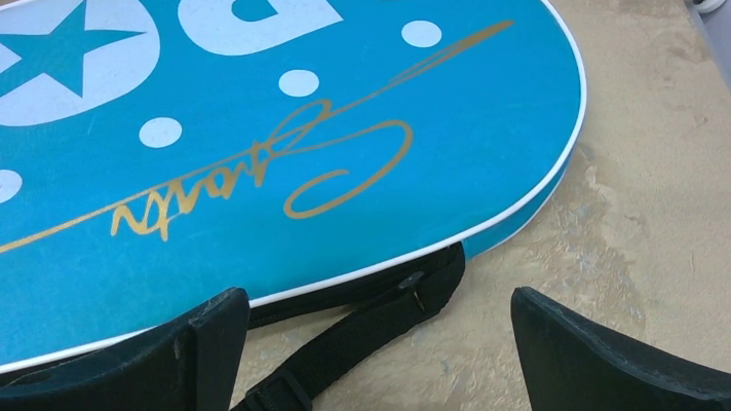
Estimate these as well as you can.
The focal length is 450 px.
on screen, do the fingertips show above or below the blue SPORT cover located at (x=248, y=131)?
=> In the image, the fingertips are below the blue SPORT cover located at (x=248, y=131).
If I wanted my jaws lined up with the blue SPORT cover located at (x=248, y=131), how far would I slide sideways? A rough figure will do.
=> Maybe 6 cm left.
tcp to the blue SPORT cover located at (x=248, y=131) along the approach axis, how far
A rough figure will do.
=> 8 cm.
